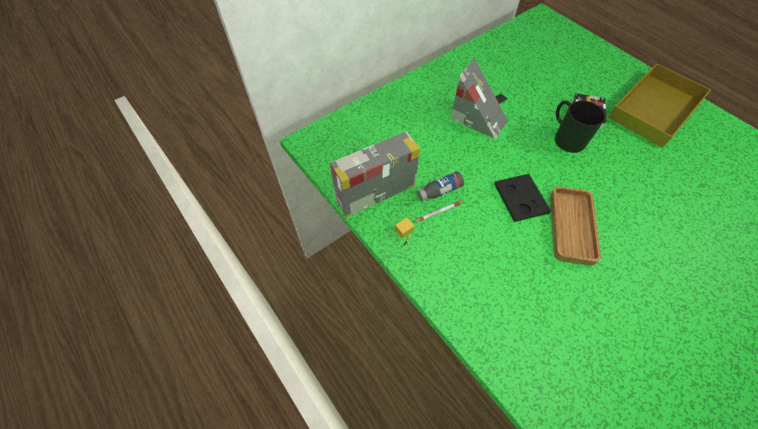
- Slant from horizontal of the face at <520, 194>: 1 degree
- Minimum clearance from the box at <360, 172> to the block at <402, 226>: 0.085 m
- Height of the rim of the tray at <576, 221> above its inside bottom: 0.018 m
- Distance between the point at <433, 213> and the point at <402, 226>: 0.093 m
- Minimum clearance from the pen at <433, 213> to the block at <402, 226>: 0.014 m
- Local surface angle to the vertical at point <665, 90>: 90 degrees
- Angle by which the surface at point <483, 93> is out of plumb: 43 degrees
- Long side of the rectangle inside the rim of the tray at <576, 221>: 0.188 m
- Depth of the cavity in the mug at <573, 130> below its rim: 0.103 m
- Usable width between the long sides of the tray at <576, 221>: 0.085 m
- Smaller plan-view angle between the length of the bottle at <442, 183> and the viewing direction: 63 degrees
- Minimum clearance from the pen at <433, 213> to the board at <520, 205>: 0.098 m
